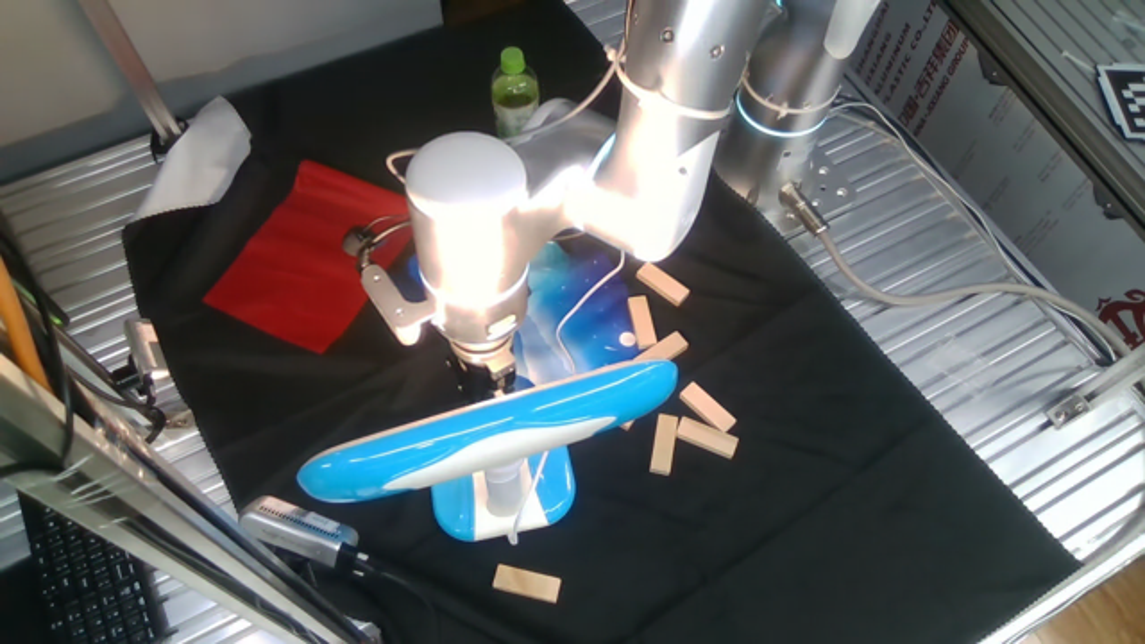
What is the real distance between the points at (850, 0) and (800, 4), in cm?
5.7
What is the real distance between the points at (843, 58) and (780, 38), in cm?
8.1
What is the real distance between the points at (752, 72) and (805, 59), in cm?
8.4
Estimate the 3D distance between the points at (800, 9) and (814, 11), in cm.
1.8
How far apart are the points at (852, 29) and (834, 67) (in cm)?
6.8
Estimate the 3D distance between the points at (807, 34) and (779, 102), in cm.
10.9
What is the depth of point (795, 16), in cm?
93.8
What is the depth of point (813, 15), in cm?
91.8
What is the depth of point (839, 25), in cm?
91.2
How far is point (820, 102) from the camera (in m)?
1.05
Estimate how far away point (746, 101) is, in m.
1.08
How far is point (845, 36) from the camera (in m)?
0.94
